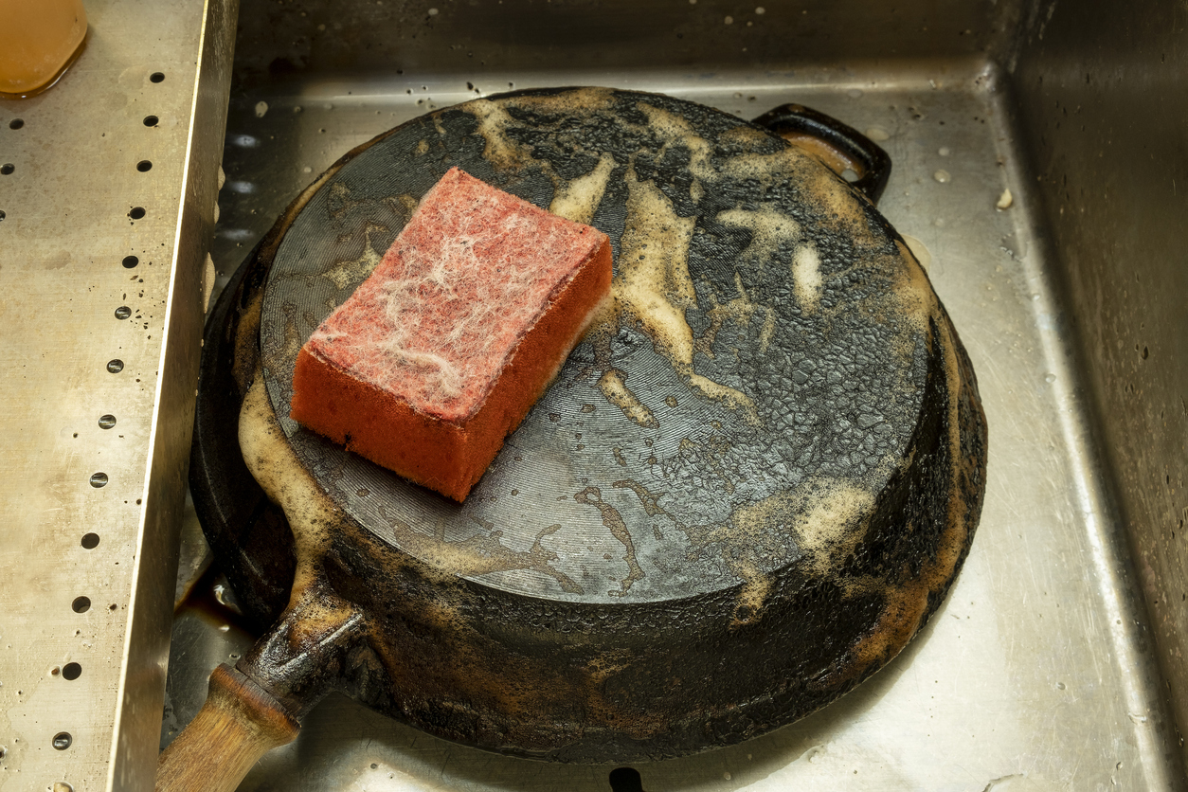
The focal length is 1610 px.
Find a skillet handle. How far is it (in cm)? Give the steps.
Location: (836, 144)
Edges: (770, 109), (888, 178)
Size in pixels = √((888 - 770)² + (178 - 109)²) = 137 px
True size ≈ 5.7 cm
Depth = focal length × true size / size in pixels = 1610 × 5.7 / 137 = 67.0 cm
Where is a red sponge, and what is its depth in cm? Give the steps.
Location: (452, 333)
Edges: (347, 445), (561, 217)
Size in pixels = √((561 - 347)² + (445 - 217)²) = 313 px
True size ≈ 9.8 cm
Depth = focal length × true size / size in pixels = 1610 × 9.8 / 313 = 50.4 cm
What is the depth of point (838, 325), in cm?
55.6
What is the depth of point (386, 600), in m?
0.516
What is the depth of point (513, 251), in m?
0.518
